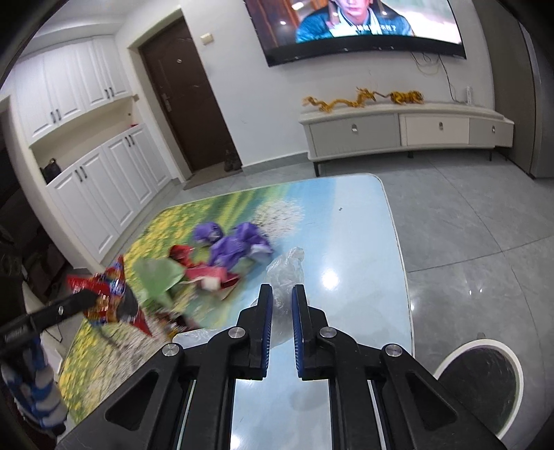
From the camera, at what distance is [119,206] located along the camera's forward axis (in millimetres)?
1607

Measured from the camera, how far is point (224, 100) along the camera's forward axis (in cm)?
136.8

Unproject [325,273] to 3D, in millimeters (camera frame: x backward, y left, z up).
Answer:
(-234, -49, -42)

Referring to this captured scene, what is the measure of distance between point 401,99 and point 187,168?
95.34 inches

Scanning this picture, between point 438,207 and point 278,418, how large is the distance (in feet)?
3.642

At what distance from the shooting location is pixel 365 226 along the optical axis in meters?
0.269

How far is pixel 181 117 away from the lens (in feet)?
6.619

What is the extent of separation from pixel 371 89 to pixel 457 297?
4.550 feet

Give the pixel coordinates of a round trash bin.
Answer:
[481, 377]

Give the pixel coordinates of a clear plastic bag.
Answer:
(285, 273)

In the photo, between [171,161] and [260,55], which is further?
[171,161]

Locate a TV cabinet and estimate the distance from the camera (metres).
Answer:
(405, 131), 1.079 metres

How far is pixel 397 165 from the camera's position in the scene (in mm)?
1234

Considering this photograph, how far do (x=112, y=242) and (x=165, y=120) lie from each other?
5.000 ft

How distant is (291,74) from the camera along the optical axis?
1.175 meters

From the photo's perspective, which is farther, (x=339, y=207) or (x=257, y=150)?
(x=257, y=150)

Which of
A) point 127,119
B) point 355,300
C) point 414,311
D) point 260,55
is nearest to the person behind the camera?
point 355,300

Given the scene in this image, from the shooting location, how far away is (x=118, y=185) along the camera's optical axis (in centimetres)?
158.5

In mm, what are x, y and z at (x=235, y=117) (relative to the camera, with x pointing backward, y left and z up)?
(-1460, 358, 930)

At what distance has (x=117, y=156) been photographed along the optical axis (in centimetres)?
154.1
